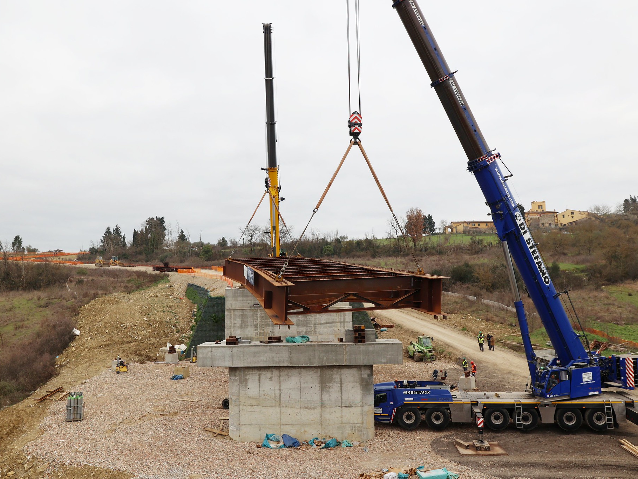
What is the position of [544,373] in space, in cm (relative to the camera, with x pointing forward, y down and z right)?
(1493, 477, 799)

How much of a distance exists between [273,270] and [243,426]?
596 cm

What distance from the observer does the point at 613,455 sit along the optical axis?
12966mm

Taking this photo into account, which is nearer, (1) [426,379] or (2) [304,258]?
(1) [426,379]

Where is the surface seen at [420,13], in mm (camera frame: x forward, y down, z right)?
(14943, -8063, 3629)

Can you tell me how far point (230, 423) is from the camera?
14991 millimetres

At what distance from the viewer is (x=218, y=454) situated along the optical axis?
13.4 m

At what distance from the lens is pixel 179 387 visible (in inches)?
835

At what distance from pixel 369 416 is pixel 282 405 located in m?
3.13

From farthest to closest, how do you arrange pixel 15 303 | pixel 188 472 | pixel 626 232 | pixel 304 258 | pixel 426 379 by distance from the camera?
1. pixel 626 232
2. pixel 15 303
3. pixel 304 258
4. pixel 426 379
5. pixel 188 472

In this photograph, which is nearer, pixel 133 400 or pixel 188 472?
pixel 188 472

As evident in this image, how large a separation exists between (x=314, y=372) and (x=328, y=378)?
55 centimetres

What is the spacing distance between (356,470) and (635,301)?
39147 millimetres

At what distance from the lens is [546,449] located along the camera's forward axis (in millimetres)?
13460

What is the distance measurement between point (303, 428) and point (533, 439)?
25.9ft

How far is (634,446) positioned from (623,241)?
50138 mm

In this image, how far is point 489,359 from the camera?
26.3m

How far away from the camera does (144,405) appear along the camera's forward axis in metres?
18.3

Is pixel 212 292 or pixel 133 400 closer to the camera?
pixel 133 400

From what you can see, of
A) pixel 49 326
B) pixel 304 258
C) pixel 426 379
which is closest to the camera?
pixel 426 379

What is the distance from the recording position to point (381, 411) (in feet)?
51.0

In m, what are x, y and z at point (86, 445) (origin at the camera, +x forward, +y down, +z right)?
(13.81, 6.90, -7.80)

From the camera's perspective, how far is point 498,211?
15.3m
